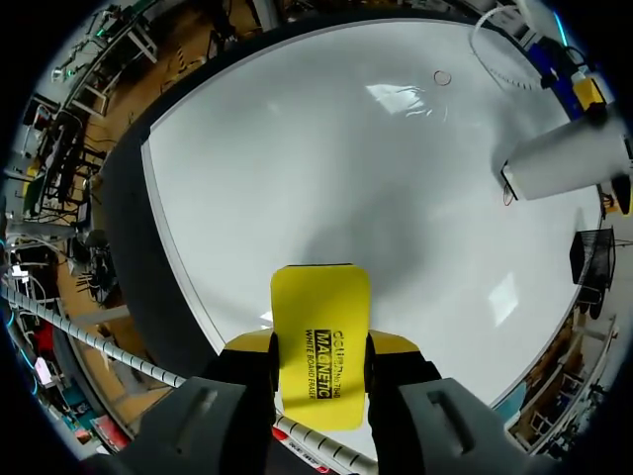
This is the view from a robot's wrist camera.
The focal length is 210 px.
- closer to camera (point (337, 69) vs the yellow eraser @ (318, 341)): The yellow eraser @ (318, 341).
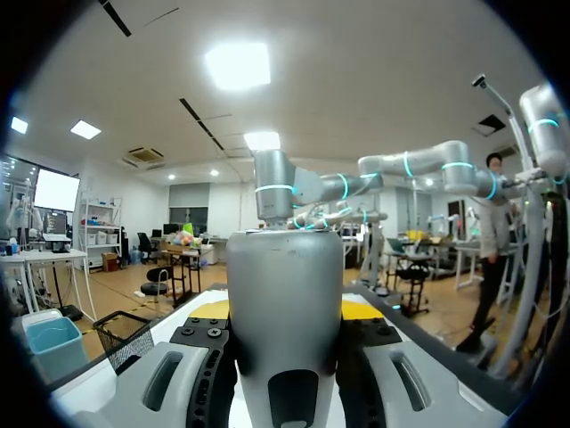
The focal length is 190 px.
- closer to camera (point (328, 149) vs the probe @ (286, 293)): The probe @ (286, 293).
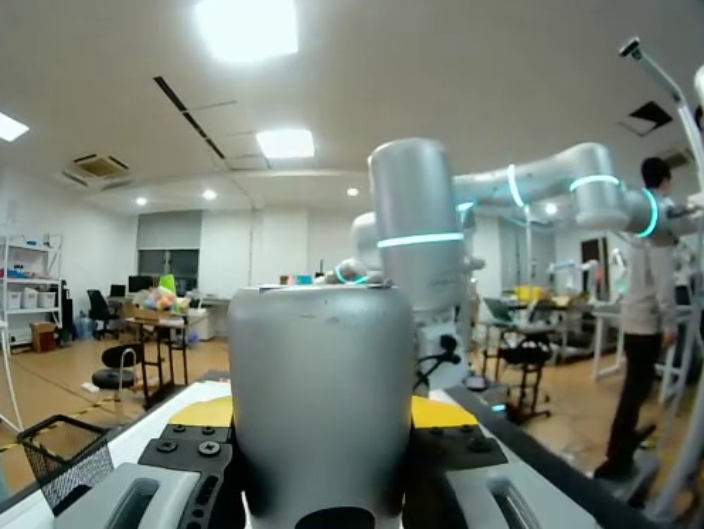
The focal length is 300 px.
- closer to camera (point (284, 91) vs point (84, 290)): Point (284, 91).
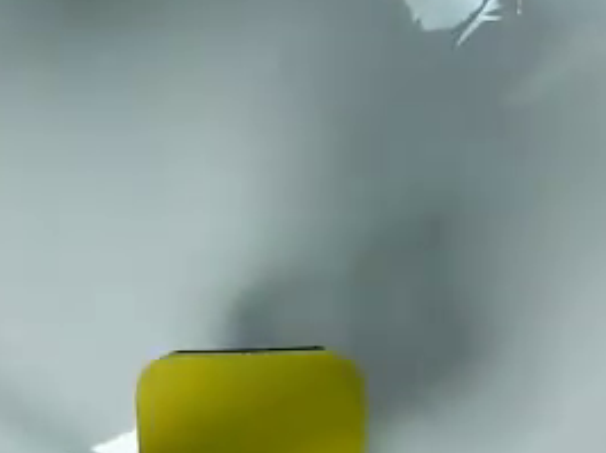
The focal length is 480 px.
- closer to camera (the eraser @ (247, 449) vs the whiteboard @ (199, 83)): The eraser.
